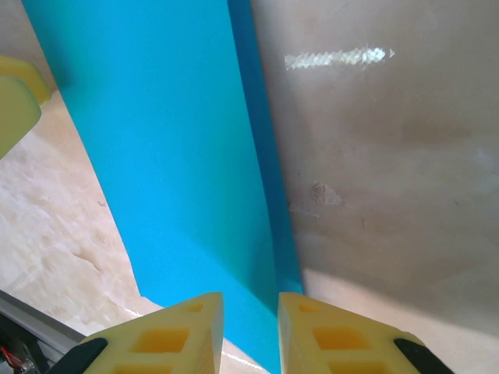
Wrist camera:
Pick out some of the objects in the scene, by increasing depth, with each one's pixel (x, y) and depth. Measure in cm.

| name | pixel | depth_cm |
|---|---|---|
| blue folded paper | [166, 101] | 10.5 |
| yellow block | [23, 70] | 11.4 |

